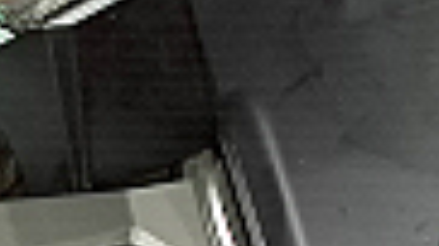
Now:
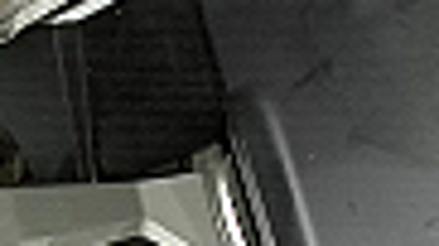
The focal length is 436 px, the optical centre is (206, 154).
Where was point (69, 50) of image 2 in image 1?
[62, 55]
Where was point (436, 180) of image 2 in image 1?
[426, 185]
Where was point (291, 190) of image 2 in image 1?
[282, 195]
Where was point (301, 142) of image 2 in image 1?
[292, 147]
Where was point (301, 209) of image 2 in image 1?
[292, 214]
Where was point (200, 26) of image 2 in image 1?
[192, 31]
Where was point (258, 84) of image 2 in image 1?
[249, 89]
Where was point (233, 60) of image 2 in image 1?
[225, 65]
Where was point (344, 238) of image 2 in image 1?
[335, 243]
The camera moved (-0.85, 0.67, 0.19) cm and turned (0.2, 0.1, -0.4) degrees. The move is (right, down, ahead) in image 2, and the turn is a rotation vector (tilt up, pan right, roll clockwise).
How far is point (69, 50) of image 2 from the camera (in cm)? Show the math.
In image 1: (62, 55)
Lens distortion: small
Corrected for the turn = (62, 55) rotated by (-0.2, -0.1, 0.4) degrees = (62, 56)
Disparity in x = 62 - 69 = -7 px, too small to triangulate
Estimated depth: about 52.9 cm
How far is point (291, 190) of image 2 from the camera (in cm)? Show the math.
In image 1: (282, 195)
Lens distortion: small
Corrected for the turn = (282, 195) rotated by (-0.2, -0.1, 0.4) degrees = (281, 197)
Disparity in x = 281 - 291 = -10 px
Pixels from centre = 281 - 206 = 75 px
Depth = (focal length * move right - pixels from centre * move ahead) / disparity = (436 * (-0.85) - 75 * 0.19) / (-10) = (-370.6 - 14.25) / (-10) = -384.85 / (-10) = 38.5 cm
